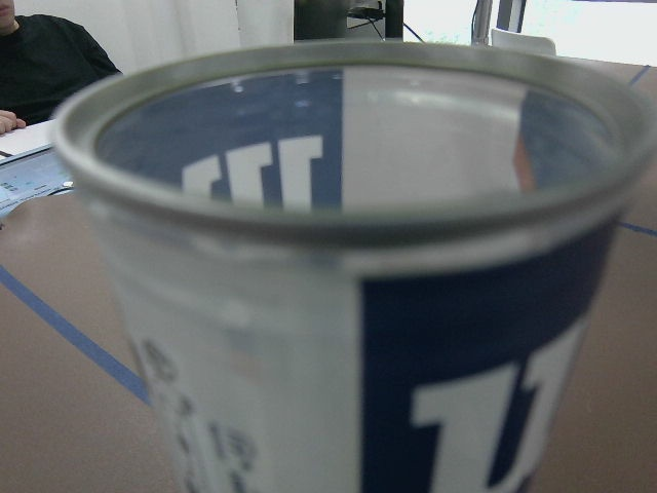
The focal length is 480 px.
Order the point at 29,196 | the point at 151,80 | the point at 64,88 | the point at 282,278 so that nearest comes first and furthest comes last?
the point at 282,278, the point at 151,80, the point at 29,196, the point at 64,88

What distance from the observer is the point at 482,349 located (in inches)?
5.06

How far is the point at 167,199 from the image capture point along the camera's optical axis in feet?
0.356

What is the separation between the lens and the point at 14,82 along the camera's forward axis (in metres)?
1.311

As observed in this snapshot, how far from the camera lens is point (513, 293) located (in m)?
0.130

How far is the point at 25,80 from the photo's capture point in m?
1.330

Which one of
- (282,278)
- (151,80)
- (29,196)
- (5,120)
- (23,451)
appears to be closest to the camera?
(282,278)

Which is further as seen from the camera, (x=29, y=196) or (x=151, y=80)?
(x=29, y=196)

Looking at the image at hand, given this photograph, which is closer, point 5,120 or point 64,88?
point 5,120

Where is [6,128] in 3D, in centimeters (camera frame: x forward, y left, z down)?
(107.8, 73.2, -27.2)

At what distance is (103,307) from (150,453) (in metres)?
0.146

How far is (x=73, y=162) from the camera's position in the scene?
13.1 cm

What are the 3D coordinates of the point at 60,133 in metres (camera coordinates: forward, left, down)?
(0.147, 0.083, -0.036)

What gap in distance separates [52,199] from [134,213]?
1.581 ft

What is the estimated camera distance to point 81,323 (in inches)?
13.72

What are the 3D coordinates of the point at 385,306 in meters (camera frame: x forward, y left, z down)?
(0.106, -0.013, 0.013)

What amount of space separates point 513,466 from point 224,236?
145 millimetres

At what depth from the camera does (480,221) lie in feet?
0.397

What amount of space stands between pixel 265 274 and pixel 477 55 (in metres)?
0.162

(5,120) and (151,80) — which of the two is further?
(5,120)

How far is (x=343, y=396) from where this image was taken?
108mm

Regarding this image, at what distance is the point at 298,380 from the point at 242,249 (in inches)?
1.24
